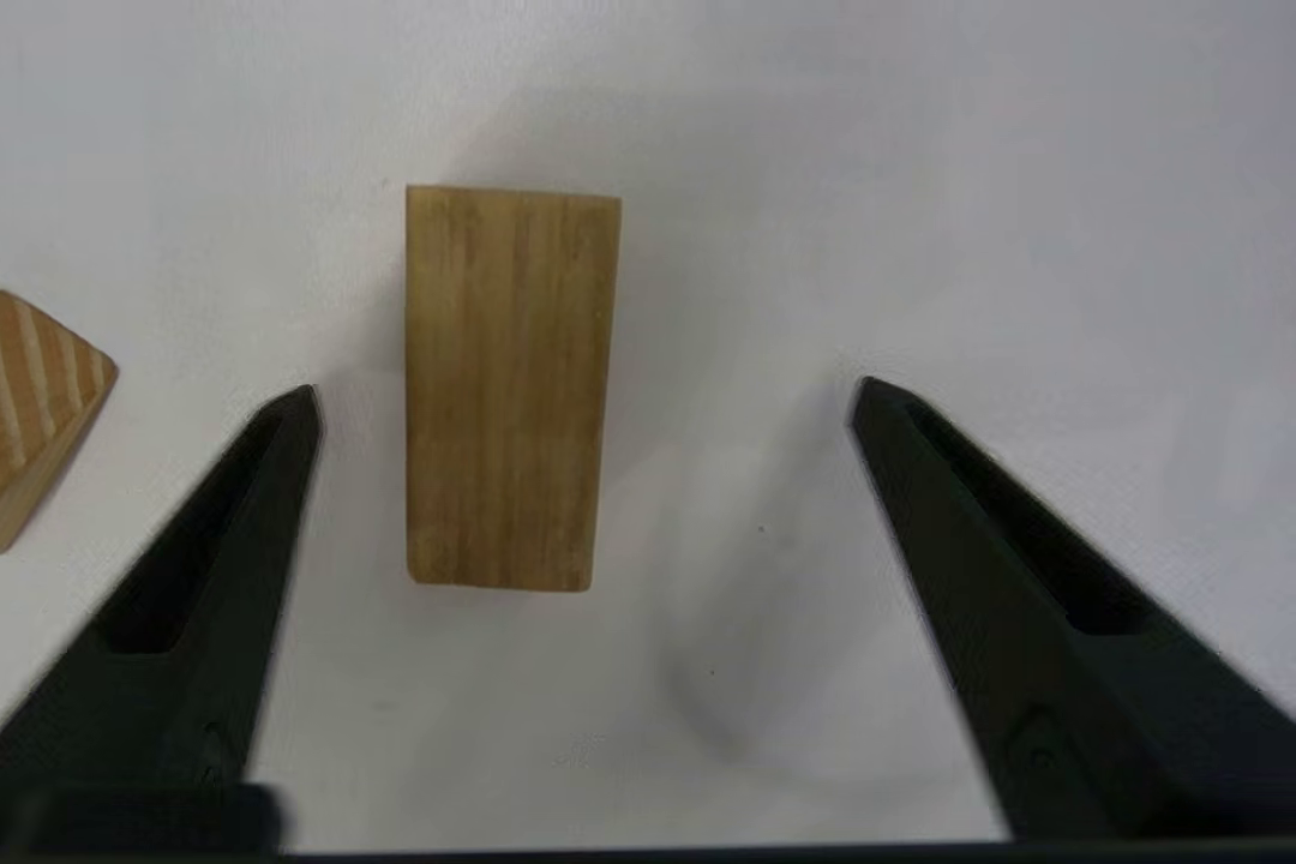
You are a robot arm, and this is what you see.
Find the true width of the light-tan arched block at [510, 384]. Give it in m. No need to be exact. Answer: The light-tan arched block at [510, 384]: about 0.03 meters.
